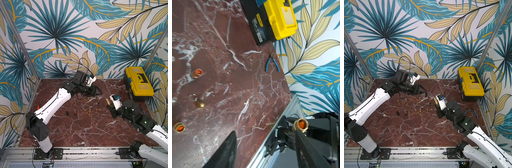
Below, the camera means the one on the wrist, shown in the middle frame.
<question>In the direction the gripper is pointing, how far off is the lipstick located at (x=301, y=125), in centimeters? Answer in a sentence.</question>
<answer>The forward distance from the fingertips along the approach axis to the lipstick located at (x=301, y=125) is 5.0 centimetres.</answer>
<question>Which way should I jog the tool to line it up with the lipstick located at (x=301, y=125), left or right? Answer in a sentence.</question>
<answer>Relative to my fingers, the lipstick located at (x=301, y=125) is on my right.</answer>
